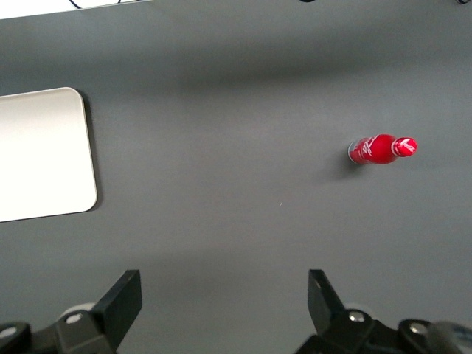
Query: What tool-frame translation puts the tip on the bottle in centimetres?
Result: right 23 cm, then up 6 cm, then forward 31 cm
